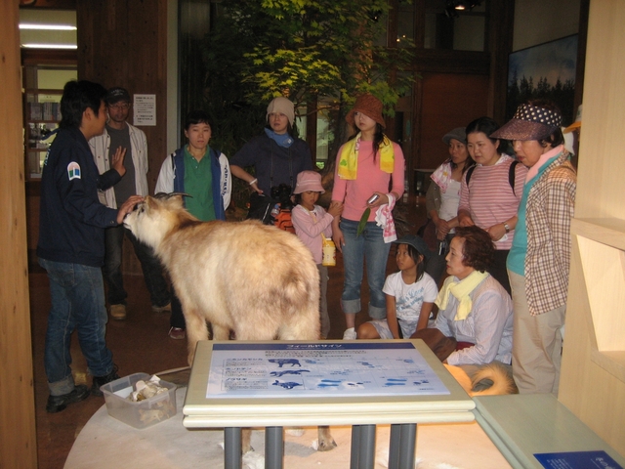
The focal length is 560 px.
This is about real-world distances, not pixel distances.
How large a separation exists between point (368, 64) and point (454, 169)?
15.9ft

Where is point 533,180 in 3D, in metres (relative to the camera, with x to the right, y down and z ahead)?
(1.28, -0.31, 3.28)

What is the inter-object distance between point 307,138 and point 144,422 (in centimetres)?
1239

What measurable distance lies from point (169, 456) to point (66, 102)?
2335mm

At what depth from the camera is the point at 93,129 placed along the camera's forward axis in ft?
12.5

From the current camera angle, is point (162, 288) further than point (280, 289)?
Yes

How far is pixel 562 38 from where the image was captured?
11.9 metres

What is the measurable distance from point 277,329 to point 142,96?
5.11 metres

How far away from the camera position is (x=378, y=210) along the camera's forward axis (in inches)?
184

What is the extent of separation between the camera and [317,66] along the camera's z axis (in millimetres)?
8453

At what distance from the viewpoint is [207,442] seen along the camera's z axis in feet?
10.4

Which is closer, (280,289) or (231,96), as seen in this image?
(280,289)

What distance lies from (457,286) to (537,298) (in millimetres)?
895

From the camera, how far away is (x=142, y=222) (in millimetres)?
3809

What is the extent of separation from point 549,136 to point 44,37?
337 inches

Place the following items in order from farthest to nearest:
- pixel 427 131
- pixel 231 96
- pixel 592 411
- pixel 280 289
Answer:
pixel 427 131 → pixel 231 96 → pixel 280 289 → pixel 592 411

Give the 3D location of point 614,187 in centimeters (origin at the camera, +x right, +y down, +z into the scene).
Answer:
(93, -15, 174)

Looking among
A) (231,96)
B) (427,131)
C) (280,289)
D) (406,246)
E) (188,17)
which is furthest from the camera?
(427,131)

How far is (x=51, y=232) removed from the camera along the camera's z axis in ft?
11.8

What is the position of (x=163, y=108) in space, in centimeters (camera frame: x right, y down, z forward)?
(-191, -161, 722)

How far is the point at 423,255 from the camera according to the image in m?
4.46

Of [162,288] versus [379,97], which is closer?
[162,288]

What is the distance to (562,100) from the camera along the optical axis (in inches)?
482
